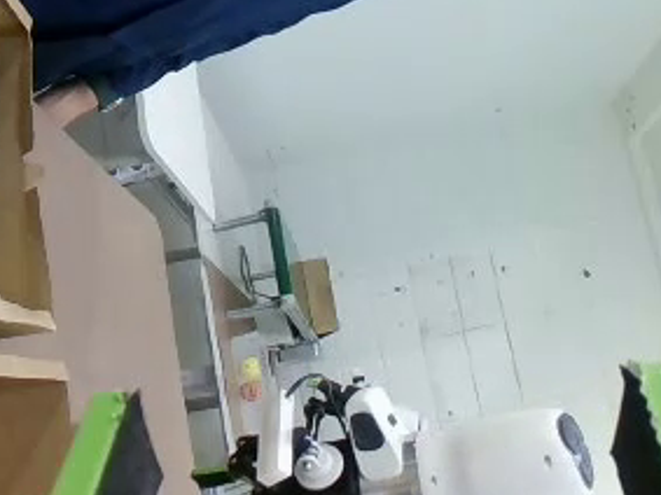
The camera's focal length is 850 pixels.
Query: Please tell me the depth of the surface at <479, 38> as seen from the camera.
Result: 330 centimetres
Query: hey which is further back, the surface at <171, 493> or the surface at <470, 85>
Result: the surface at <470, 85>
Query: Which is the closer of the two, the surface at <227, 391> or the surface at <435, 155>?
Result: the surface at <227, 391>
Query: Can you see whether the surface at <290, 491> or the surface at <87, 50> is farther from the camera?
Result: the surface at <87, 50>
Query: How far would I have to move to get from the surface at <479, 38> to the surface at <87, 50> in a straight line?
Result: 268 centimetres
